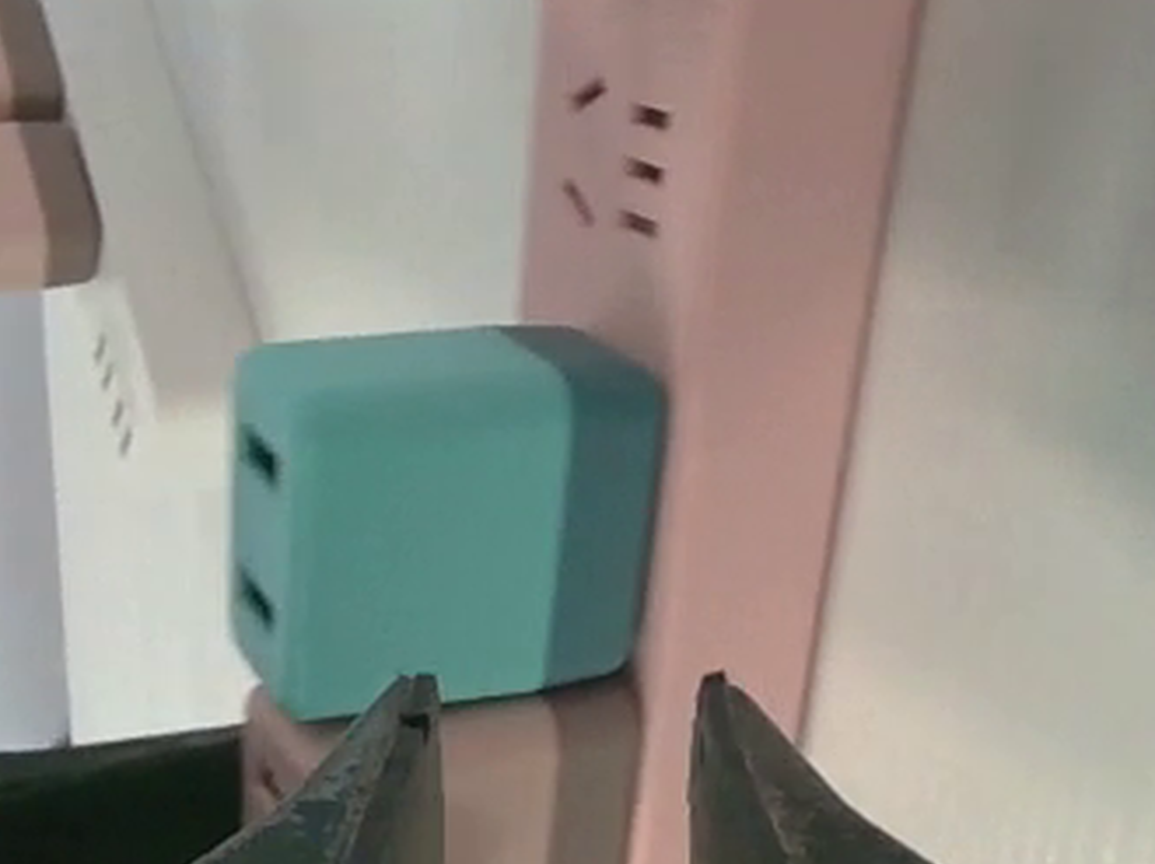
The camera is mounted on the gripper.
Prompt: Suppose a lens blur is added that grows stronger with distance from the camera. Which of the power strip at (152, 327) or the teal plug would be less blurred?
A) the power strip B) the teal plug
Response: B

Prompt: To stop the power strip from being pushed sideways into the teal plug, which side of the power strip should a stopper go on, right or left, as the camera sees it?
A) right B) left
Response: A

Prompt: Which side, right or left, should the arm veer to avoid clipping the power strip?
A) right B) left
Response: A

Prompt: If a grayscale depth render shows close things white and distant things black, which would be whiter, the power strip or the teal plug?
A) the power strip B) the teal plug
Response: B

